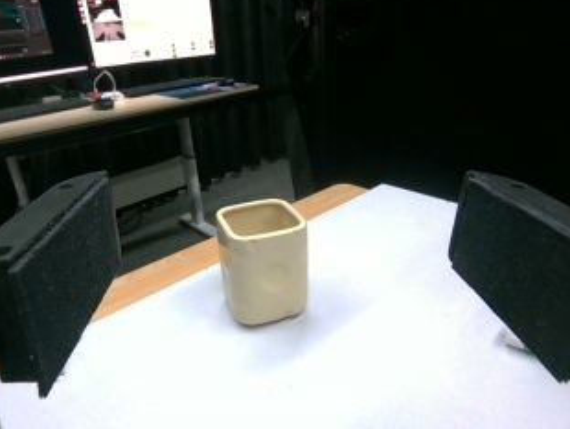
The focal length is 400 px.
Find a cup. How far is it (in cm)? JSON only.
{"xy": [265, 262], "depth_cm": 38.3}
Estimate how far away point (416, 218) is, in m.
0.620
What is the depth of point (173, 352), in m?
0.396
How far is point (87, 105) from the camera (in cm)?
143.5
